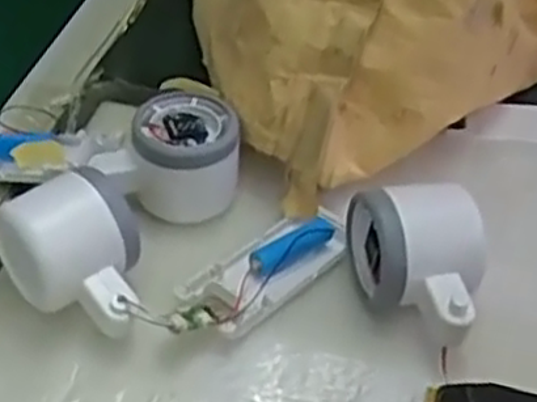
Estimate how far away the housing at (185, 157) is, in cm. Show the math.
Opposite edges: (185, 90), (185, 224)
Physical size ~ 7.5 cm
Size in pixels = 224 - 90 = 134 px
Focal length ~ 890 px
Depth = focal length * physical size / size in pixels = 890 * 7.5 / 134 = 49.8 cm
